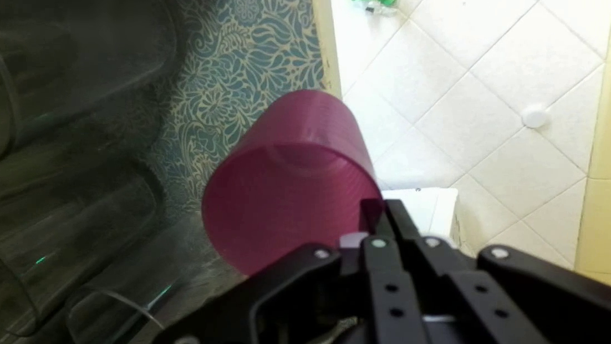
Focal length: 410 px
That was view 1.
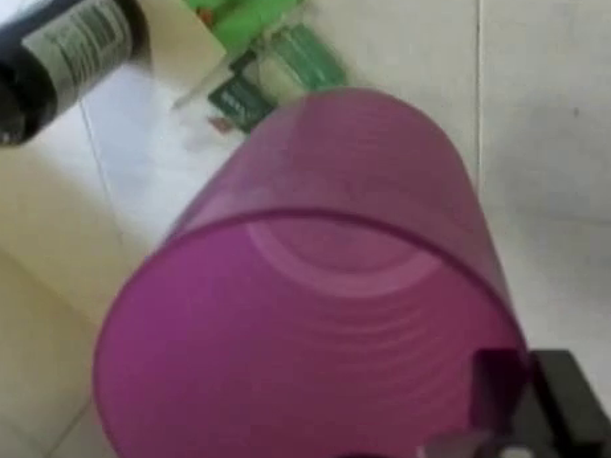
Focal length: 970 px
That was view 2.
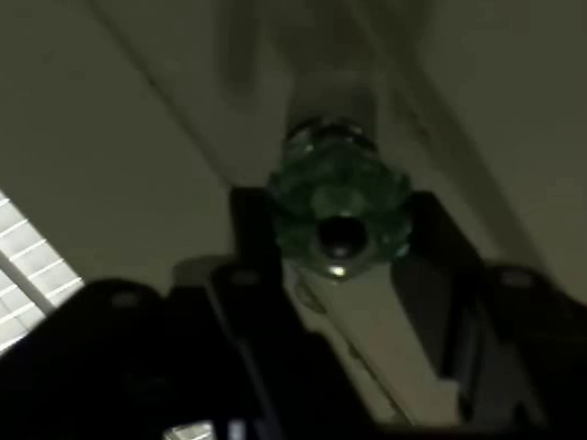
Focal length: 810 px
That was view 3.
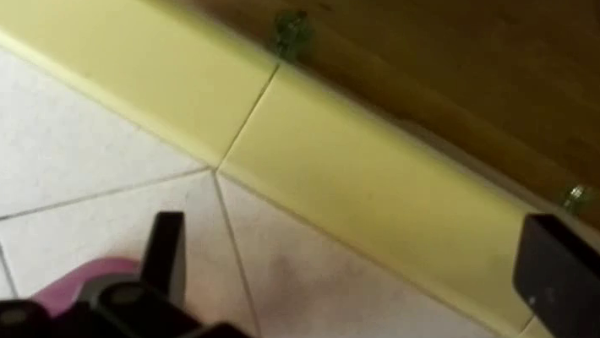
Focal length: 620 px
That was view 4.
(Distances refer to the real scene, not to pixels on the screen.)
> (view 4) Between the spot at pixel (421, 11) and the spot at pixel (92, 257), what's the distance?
The estimated distance from the spot at pixel (92, 257) to the spot at pixel (421, 11) is 0.947 m.
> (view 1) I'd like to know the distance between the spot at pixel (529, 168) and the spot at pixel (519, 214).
A straight line from the spot at pixel (529, 168) to the spot at pixel (519, 214) would be 0.076 m long.
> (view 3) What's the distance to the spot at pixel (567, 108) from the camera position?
Judging by eye, the spot at pixel (567, 108) is 0.180 m from the camera.
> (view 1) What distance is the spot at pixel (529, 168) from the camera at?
In camera coordinates, the spot at pixel (529, 168) has a depth of 0.576 m.
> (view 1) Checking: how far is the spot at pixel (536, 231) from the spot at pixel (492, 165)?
The Euclidean distance from the spot at pixel (536, 231) to the spot at pixel (492, 165) measures 0.124 m.
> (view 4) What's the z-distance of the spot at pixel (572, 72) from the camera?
The estimated depth of the spot at pixel (572, 72) from the camera is 1.153 m.
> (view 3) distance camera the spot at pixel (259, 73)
The spot at pixel (259, 73) has a depth from the camera of 0.170 m.
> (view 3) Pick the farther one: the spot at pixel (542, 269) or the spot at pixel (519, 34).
Of the pair the spot at pixel (542, 269) and the spot at pixel (519, 34), the one farther out is the spot at pixel (542, 269).
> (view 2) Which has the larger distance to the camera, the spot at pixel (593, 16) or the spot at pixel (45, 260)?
Seen from the camera, of the spot at pixel (593, 16) and the spot at pixel (45, 260) the further one is the spot at pixel (45, 260).
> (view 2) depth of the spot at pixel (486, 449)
The range from the camera to the spot at pixel (486, 449) is 0.126 m.
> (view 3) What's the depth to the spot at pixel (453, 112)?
Looking through the camera, the spot at pixel (453, 112) is about 0.179 m away.
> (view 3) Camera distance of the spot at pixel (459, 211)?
The spot at pixel (459, 211) appears at a camera distance of 0.193 m.
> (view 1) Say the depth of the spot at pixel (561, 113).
Judging by eye, the spot at pixel (561, 113) is 0.533 m from the camera.
